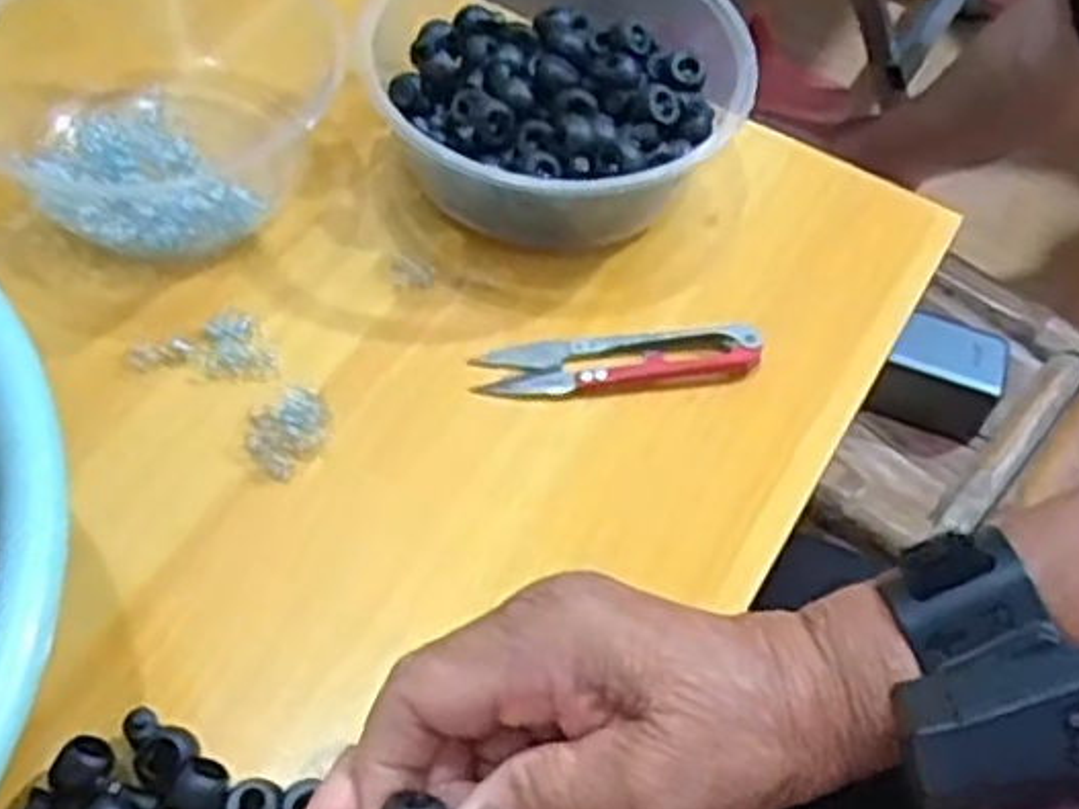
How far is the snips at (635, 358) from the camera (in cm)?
44.4
